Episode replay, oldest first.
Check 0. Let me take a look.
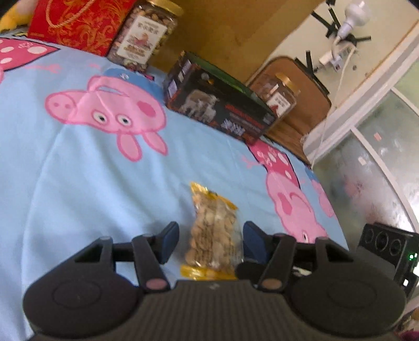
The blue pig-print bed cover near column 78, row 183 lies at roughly 4.9 inches from the camera.
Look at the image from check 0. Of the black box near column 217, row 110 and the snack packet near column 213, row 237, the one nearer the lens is the snack packet.
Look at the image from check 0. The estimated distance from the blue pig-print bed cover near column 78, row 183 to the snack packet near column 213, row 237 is 4.6 inches.
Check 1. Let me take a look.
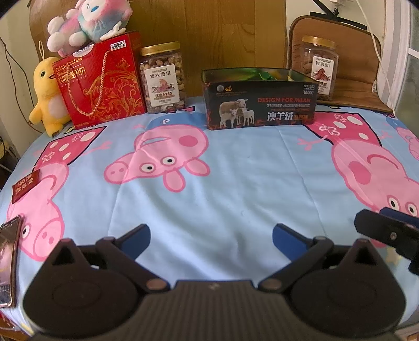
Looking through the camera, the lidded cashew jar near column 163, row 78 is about 13.6 inches away.
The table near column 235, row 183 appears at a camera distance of 9.0 inches.
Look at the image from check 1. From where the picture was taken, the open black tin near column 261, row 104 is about 11.5 inches away.
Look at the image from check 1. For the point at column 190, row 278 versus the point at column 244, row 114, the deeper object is the point at column 244, row 114.
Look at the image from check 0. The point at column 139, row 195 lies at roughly 6.2 inches from the camera.
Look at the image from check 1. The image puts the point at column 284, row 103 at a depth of 11.4 inches.
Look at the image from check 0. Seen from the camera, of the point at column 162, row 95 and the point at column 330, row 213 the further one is the point at column 330, row 213.
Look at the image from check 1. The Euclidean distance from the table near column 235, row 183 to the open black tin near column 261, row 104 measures 5.9 inches.
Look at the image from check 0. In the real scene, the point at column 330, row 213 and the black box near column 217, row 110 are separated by 17.3 inches, point to point.
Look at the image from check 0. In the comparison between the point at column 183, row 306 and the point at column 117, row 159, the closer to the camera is the point at column 183, row 306.
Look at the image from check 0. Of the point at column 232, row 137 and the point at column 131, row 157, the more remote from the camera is the point at column 232, row 137.
